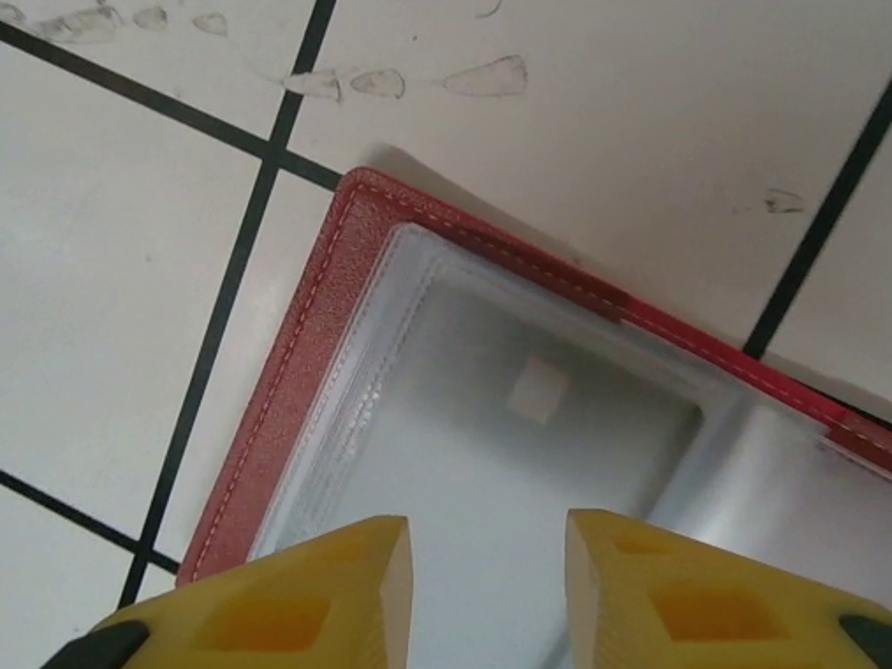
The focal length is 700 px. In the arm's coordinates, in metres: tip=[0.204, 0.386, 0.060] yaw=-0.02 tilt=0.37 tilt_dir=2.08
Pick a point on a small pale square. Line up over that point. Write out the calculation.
Small pale square: pixel (535, 388)
Going straight down, the gripper lands at: (527, 442)
Gap right in the picture ≈ 0.001 m
Gap up in the picture ≈ 0.011 m
Picture right, in the arm's axes = (cos(yaw), sin(yaw)) = (cos(-0.02), sin(-0.02)) = (1.000, -0.020)
Picture up, in the arm's axes = (-sin(yaw), cos(yaw)) = (0.020, 1.000)
Move = gap right × picture right + gap up × picture up = 0.001 × (1.000, -0.020) + 0.011 × (0.020, 1.000) = (0.001, 0.011) m
Target = tip + move = (0.204, 0.386) + (0.001, 0.011) = (0.205, 0.397) m
Length of the move = √(0.001² + 0.011²) = 0.011 m
Already lined up (within 0.02 m)? 0.011 < 0.02, so yes
